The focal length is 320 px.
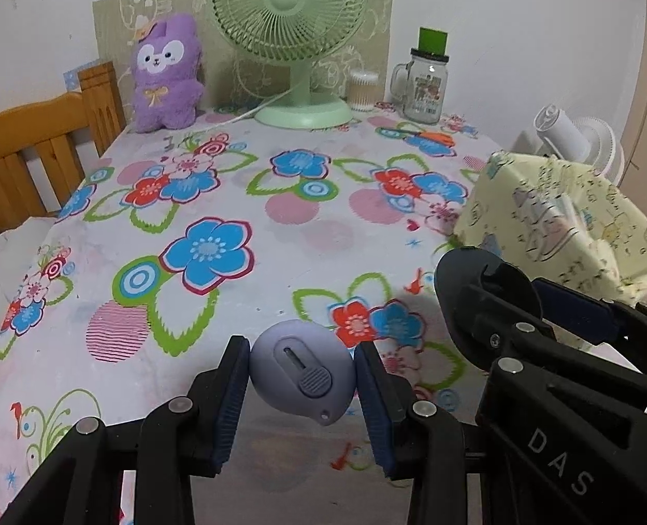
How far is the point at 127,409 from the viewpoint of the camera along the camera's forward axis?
0.515 ft

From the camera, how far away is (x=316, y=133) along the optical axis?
462mm

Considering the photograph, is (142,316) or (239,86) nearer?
(142,316)

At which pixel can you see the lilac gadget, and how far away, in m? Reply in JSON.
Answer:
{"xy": [302, 371], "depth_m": 0.111}

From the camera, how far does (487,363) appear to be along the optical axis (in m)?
0.120

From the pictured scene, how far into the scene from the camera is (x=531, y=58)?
1.900 ft

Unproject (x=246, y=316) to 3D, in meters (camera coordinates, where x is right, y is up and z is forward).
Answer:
(-0.054, -0.038, 0.218)

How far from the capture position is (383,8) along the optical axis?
48.5 cm

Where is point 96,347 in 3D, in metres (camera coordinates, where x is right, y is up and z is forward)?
(-0.165, -0.063, 0.184)

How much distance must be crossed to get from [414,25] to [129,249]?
0.670 metres

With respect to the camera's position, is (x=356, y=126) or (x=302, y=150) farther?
(x=356, y=126)

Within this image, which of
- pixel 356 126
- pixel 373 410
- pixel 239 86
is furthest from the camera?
pixel 239 86

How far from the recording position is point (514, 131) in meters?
0.740

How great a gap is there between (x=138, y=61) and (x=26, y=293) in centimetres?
43.3

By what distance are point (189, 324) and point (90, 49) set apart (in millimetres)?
617

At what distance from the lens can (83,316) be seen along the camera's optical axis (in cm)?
20.1

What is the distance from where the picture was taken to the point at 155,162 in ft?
1.268

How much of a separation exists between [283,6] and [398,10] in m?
0.341
